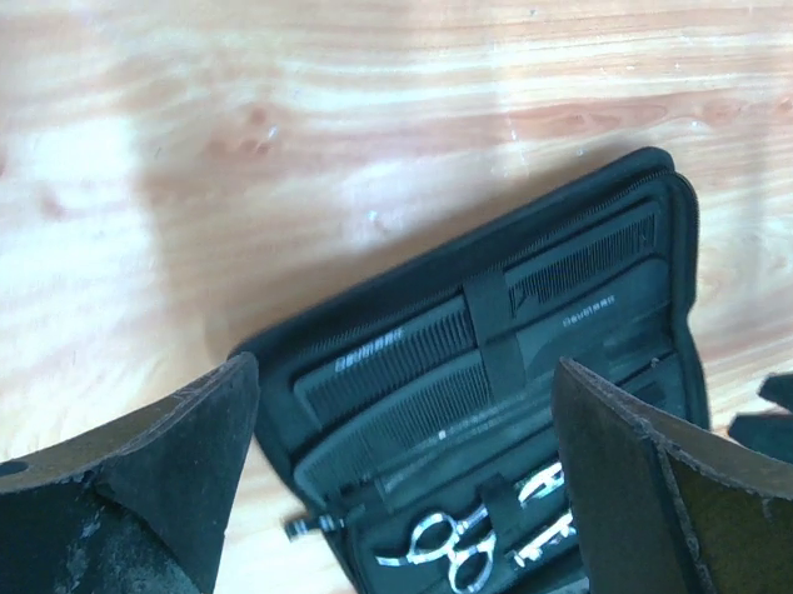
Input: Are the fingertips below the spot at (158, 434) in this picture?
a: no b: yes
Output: a
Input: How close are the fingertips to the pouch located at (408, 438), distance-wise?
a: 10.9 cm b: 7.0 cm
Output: a
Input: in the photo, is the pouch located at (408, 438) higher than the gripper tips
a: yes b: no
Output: b
